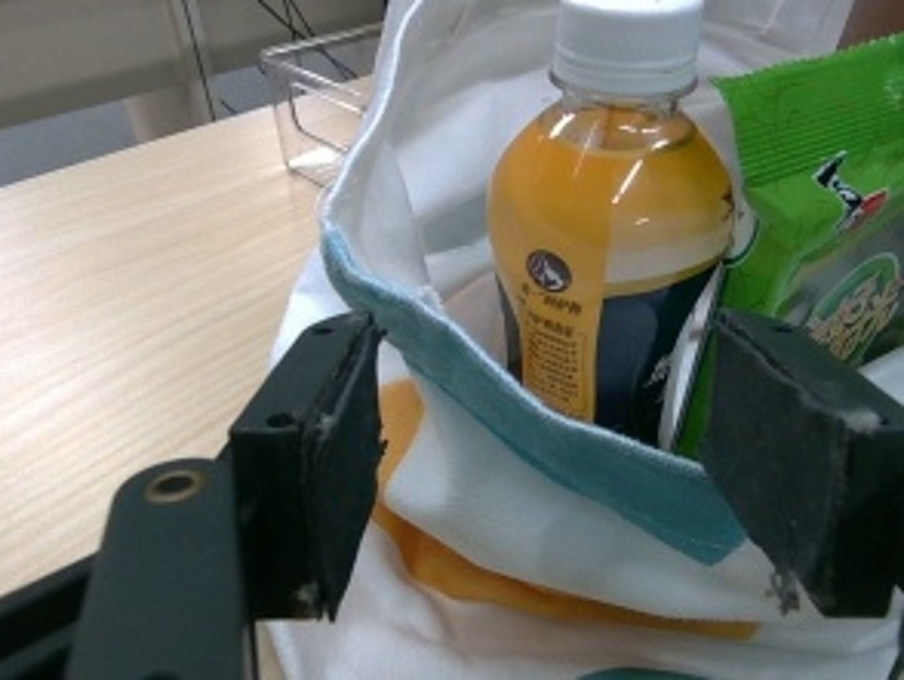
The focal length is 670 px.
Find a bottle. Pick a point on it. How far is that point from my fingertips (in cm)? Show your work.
Where the fingertips would meet: at (549, 355), depth ≈ 11.4 cm
Bottle: at (610, 204), depth ≈ 14.6 cm
Forward = object depth - fingertip depth = 14.6 - 11.4 = 3.2 cm
Right of the fingertips ≈ 1.6 cm
Down from the fingertips ≈ -3.1 cm
Straight-line distance = sqrt(forward^2 + right^2 + down^2) = sqrt(3.2^2 + 1.6^2 + (-3.1)^2) = 4.7 cm
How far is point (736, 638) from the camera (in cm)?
18.9
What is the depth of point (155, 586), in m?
0.053
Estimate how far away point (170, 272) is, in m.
0.354
